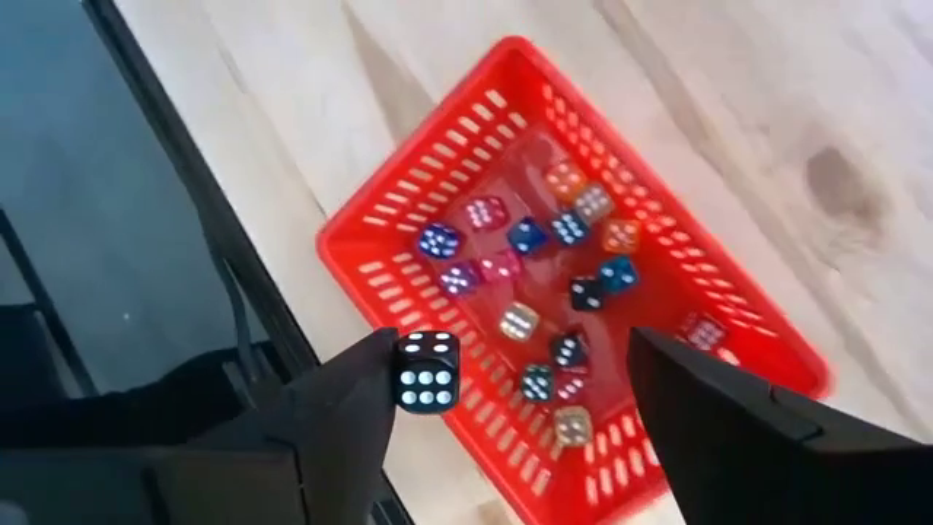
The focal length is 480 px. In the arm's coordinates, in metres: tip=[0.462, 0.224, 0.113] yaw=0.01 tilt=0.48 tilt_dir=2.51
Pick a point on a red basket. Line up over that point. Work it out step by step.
Red basket: at (513, 124)
Going straight down, the gripper lands at: (590, 288)
Error right in the image ≈ -0.034 m
Error up in the image ≈ 0.069 m
Image right, in the arm's axes = (cos(yaw), sin(yaw)) = (cos(0.01), sin(0.01)) = (1.000, 0.010)
Image up, in the arm's axes = (-sin(yaw), cos(yaw)) = (-0.010, 1.000)
Move = error right × image right + error up × image up = -0.034 × (1.000, 0.010) + 0.069 × (-0.010, 1.000) = (-0.035, 0.069) m
Target = tip + move = (0.462, 0.224) + (-0.035, 0.069) = (0.427, 0.293) m
Length of the move = √((-0.035)² + 0.069²) = 0.077 m
Lined up before moving (within 0.02 m)? 0.077 ≥ 0.02, so no
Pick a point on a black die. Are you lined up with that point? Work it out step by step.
Black die: at (426, 381)
Going straight down, the gripper lands at: (590, 288)
Error right in the image ≈ -0.014 m
Error up in the image ≈ -0.005 m
Image right, in the arm's axes = (cos(yaw), sin(yaw)) = (cos(0.01), sin(0.01)) = (1.000, 0.010)
Image up, in the arm's axes = (-sin(yaw), cos(yaw)) = (-0.010, 1.000)
Move = error right × image right + error up × image up = -0.014 × (1.000, 0.010) + (-0.005) × (-0.010, 1.000) = (-0.014, -0.005) m
Target = tip + move = (0.462, 0.224) + (-0.014, -0.005) = (0.448, 0.219) m
Length of the move = √((-0.014)² + (-0.005)²) = 0.015 m
Lined up (within 0.02 m)? 0.015 < 0.02, so yes
